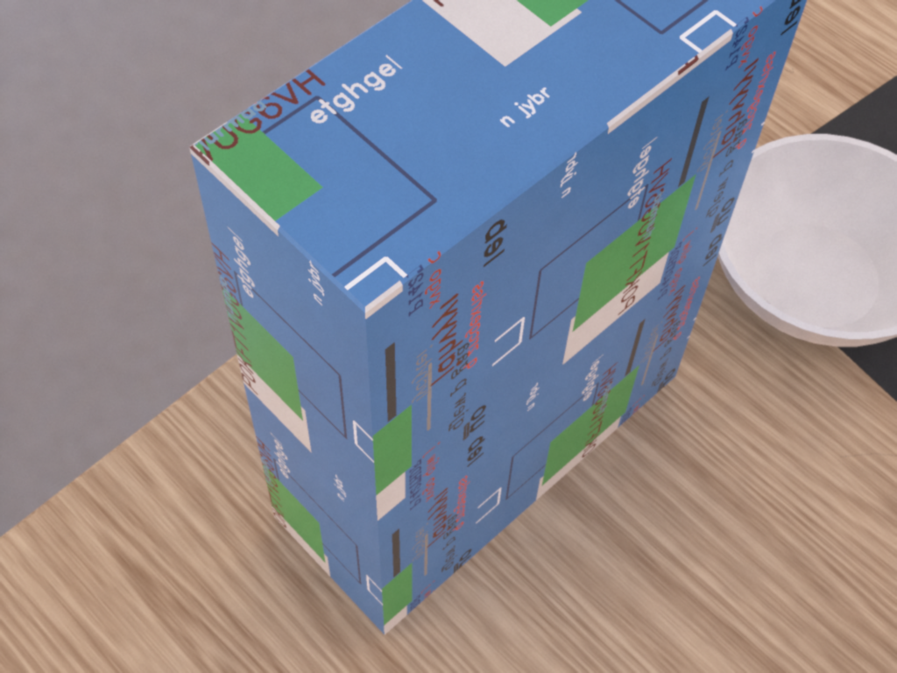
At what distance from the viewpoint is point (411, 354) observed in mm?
310

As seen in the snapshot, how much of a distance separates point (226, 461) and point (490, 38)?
0.761 feet

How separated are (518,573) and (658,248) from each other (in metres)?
0.14

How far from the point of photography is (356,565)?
427 mm

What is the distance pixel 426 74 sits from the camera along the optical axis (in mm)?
311

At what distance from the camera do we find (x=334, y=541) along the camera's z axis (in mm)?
431

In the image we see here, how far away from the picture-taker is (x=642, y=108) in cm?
31.2

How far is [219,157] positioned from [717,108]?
0.14 m

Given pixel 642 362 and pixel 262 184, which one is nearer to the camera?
pixel 262 184

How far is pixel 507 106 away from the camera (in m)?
0.31

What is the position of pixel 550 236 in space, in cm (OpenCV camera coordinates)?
(2.5, -2.5, 32.4)

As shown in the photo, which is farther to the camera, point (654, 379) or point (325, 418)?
point (654, 379)

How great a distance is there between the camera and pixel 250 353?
0.37 metres

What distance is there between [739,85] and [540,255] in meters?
0.07

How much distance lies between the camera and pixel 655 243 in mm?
387

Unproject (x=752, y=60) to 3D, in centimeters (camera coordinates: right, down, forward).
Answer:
(7.9, -7.2, 34.3)

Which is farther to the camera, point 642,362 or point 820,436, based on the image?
point 820,436
